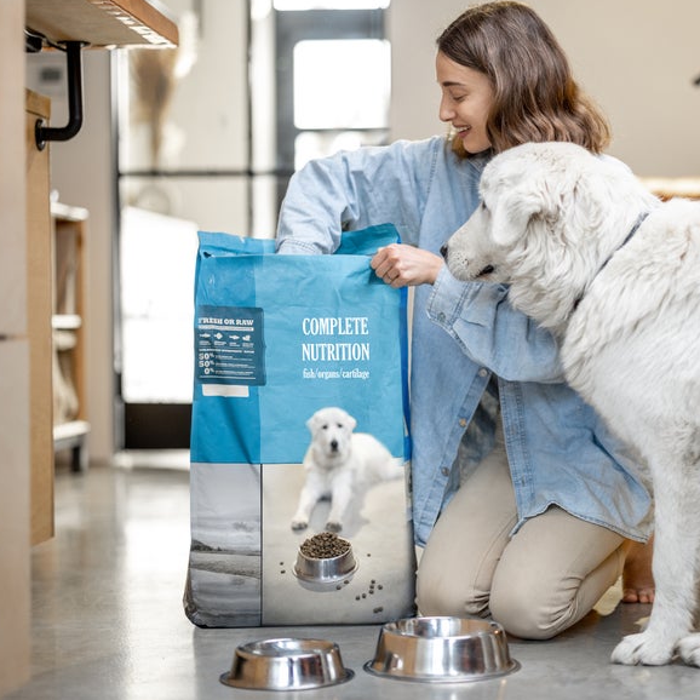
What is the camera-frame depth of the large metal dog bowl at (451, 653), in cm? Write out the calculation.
Edge pixels: (365, 665), (518, 665)
True span parallel to the image plane ~ 25.2 cm
Span in the image = 518 - 365 = 153 px
Focal length ~ 1190 px
Depth = focal length * true span / span in the image = 1190 * 25.2 / 153 = 196.0 cm
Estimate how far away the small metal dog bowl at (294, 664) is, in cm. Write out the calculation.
Edge pixels: (222, 675), (353, 675)
True span parallel to the image plane ~ 20.8 cm
Span in the image = 353 - 222 = 131 px
Depth = focal length * true span / span in the image = 1190 * 20.8 / 131 = 188.9 cm
